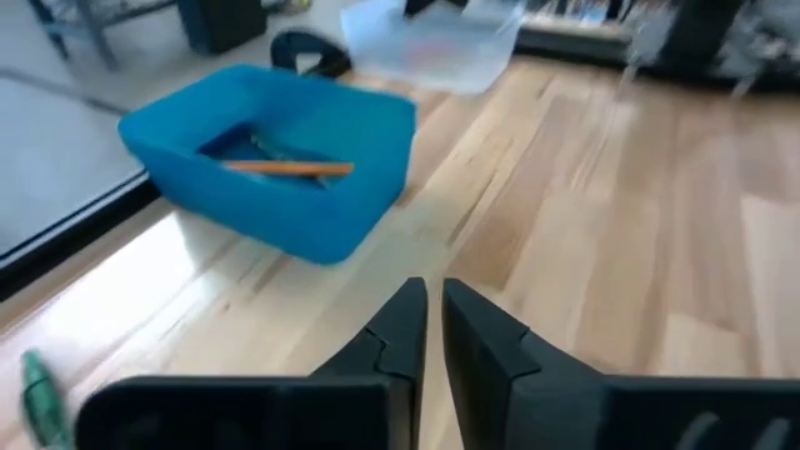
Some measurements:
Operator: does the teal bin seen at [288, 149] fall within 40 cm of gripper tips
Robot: yes
